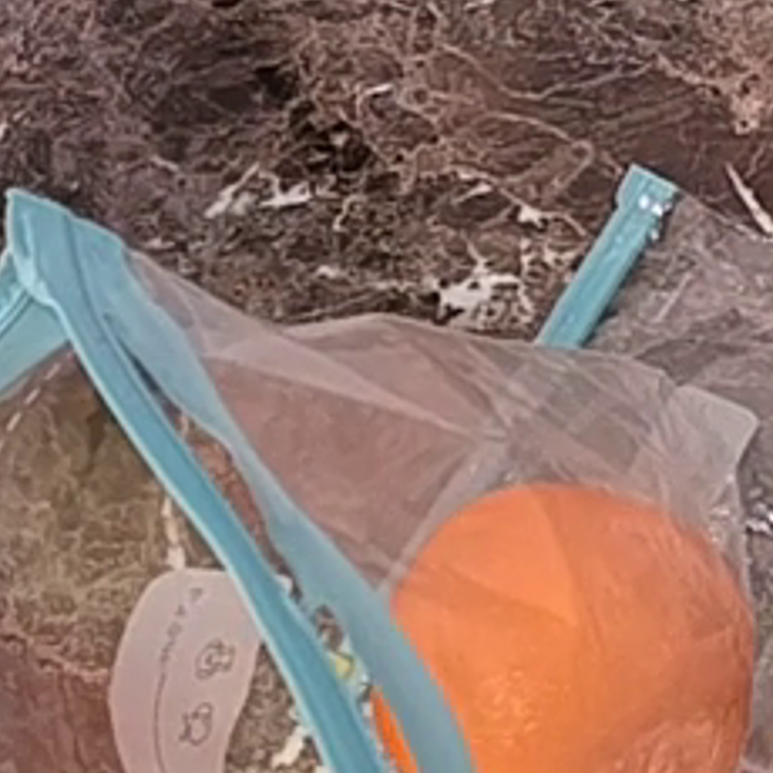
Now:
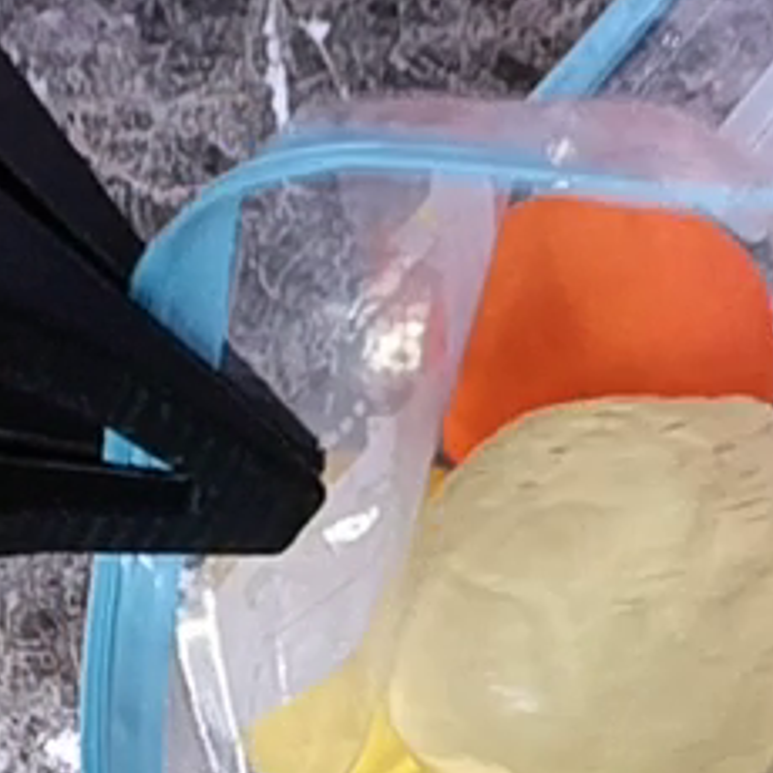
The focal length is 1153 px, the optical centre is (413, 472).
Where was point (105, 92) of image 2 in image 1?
[31, 577]
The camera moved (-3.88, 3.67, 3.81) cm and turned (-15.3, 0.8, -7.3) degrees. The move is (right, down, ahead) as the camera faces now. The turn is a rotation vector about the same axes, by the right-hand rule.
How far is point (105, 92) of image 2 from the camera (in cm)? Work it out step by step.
Match in image 1: (31, 577)
Lens distortion: too large to triangulate
Depth ≈ 34.5 cm
